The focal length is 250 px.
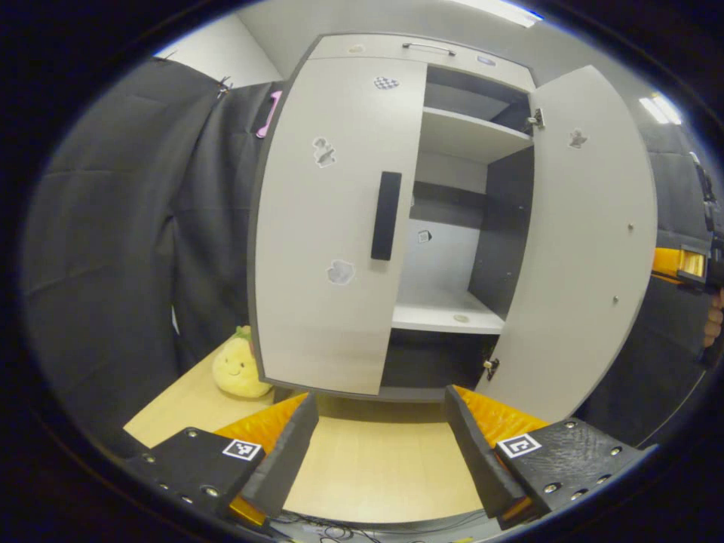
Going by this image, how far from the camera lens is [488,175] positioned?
602 mm

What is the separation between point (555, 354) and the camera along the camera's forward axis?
0.876ft

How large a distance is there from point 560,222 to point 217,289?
1195 mm

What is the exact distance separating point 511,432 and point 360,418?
23.11 inches

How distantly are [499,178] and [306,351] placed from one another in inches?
27.06

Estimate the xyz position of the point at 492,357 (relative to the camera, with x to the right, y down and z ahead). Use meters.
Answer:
(0.294, 0.222, 0.460)

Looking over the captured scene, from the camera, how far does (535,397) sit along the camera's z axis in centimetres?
27.6

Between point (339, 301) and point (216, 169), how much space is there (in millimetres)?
936

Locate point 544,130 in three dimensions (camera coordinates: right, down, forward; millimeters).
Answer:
(353, -326, 292)

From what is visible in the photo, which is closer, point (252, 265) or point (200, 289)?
point (252, 265)

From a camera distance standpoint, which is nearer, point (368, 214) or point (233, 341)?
point (368, 214)

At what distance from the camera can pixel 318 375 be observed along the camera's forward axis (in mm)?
482

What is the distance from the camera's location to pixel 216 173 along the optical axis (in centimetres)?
84.5

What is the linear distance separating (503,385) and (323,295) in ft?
1.40

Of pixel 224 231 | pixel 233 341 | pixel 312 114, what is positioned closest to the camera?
pixel 312 114

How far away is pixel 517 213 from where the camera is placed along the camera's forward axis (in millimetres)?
450

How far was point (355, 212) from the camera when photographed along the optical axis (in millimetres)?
392

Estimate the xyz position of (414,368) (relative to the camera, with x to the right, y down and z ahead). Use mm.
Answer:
(135, 290, 577)

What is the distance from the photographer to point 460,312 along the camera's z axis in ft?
1.71

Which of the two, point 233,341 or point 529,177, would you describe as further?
point 233,341

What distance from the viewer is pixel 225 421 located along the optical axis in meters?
0.42

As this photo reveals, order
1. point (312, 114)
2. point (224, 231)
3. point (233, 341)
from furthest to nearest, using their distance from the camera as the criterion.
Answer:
point (224, 231) → point (233, 341) → point (312, 114)

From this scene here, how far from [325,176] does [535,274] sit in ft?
1.41
